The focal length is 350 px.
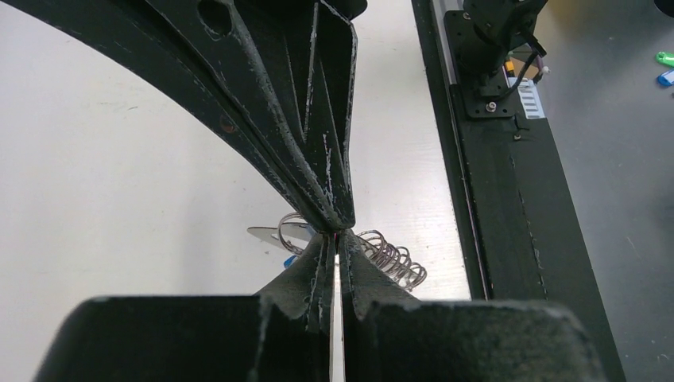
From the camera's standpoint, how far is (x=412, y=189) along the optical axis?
439 mm

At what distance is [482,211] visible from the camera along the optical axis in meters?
0.433

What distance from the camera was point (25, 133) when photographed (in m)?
0.446

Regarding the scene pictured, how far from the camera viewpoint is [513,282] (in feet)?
1.322

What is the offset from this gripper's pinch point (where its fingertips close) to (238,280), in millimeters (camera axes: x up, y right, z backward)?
(-80, -116, -243)

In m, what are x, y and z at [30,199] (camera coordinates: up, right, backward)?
(-0.007, -0.380, -0.416)

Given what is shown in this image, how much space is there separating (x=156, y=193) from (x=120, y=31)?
0.376m

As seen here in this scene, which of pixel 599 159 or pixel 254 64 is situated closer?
pixel 254 64

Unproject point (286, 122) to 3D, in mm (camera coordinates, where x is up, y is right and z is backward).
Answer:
(22, -17, -109)

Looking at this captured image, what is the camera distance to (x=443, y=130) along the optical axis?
47.7cm

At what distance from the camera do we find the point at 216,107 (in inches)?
4.13

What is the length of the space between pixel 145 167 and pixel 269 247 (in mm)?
193

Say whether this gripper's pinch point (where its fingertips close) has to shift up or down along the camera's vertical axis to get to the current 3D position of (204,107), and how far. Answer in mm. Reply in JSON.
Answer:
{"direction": "up", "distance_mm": 45}

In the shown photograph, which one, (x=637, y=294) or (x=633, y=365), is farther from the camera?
(x=637, y=294)

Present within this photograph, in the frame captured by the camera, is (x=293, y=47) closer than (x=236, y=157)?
Yes

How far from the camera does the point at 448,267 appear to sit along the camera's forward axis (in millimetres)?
406

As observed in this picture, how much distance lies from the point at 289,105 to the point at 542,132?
1.548 ft

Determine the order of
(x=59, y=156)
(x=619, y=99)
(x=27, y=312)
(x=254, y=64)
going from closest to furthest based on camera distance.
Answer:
(x=254, y=64) → (x=27, y=312) → (x=59, y=156) → (x=619, y=99)

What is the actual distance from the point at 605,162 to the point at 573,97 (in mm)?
107

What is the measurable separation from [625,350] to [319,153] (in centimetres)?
45.7

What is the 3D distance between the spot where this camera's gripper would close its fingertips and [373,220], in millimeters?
277

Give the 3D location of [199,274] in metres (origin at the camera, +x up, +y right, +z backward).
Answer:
(-0.093, -0.163, -0.393)

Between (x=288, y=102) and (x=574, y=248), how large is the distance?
0.442 m

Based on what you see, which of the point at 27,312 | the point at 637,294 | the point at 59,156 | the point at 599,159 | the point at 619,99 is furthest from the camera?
the point at 619,99

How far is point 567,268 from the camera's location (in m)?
0.411

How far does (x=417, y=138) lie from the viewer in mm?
465

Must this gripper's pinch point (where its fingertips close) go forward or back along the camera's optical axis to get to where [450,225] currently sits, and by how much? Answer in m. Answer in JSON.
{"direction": "forward", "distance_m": 0.274}
